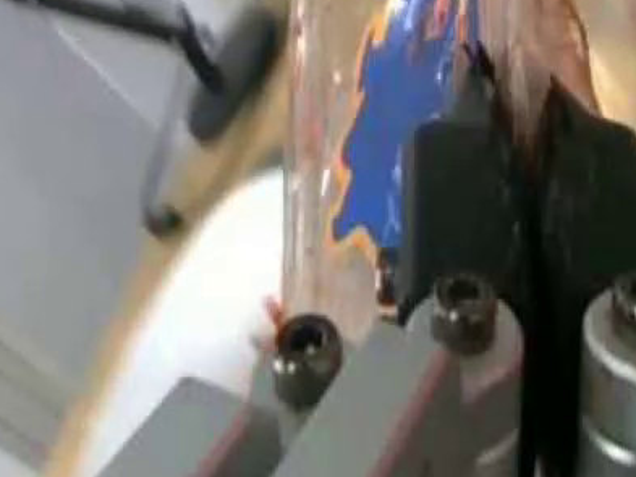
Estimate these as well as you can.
Query: So is the spot at (195, 340) further from the camera than 0.3 metres, would you say?
Result: Yes
Query: The spot at (496, 301) and the spot at (183, 325): which of them is farther from the lens? Reply in plain English.
Result: The spot at (183, 325) is farther.
Query: Depth estimate for the spot at (505, 447), please. (Unit: meters) Reply in plain English.
Result: It's roughly 0.095 metres from the lens.
